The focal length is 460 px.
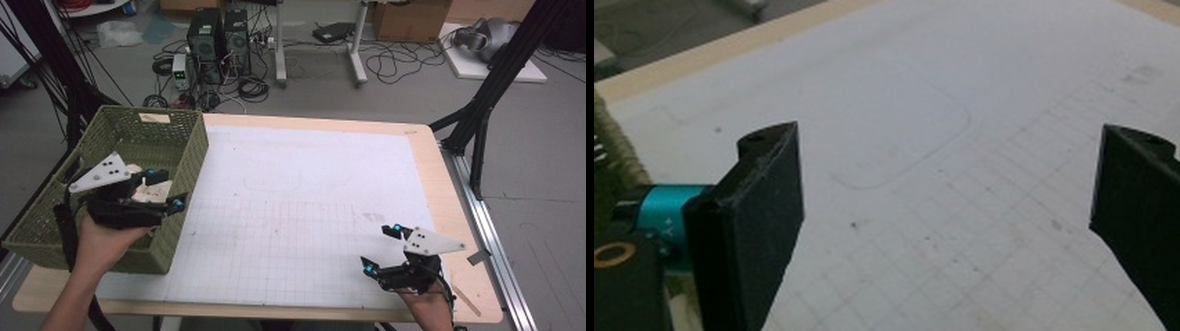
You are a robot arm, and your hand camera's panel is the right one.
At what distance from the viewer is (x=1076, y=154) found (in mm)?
386

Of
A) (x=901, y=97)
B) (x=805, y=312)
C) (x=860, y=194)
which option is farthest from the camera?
(x=901, y=97)

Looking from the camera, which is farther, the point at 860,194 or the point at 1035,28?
the point at 1035,28

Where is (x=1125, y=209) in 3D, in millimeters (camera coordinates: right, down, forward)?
(49, 9, 93)

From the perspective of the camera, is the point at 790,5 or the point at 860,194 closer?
the point at 860,194

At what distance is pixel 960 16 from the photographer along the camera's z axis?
1.789ft

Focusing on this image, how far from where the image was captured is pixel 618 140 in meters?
0.213

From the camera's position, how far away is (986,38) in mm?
508

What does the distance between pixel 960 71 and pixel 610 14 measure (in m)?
1.802

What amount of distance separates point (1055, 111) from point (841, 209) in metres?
0.224

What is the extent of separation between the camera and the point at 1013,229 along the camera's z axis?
33.0 centimetres

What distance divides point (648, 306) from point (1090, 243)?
1.045 feet

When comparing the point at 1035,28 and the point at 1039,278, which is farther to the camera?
the point at 1035,28

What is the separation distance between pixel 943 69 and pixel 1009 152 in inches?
5.02

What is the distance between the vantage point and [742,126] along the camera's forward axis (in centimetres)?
40.0

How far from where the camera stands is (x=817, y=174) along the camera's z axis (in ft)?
1.188

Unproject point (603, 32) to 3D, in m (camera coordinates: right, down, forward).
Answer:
(-1.029, -0.484, 1.674)

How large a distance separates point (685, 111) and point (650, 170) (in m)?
0.072

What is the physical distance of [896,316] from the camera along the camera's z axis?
11.19 inches

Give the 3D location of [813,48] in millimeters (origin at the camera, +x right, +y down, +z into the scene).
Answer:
(-78, -126, 487)

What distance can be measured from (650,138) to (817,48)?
189 millimetres

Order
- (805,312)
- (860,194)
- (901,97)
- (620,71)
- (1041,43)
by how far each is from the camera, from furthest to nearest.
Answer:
(620,71) > (1041,43) > (901,97) > (860,194) > (805,312)

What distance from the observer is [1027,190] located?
1.168 feet
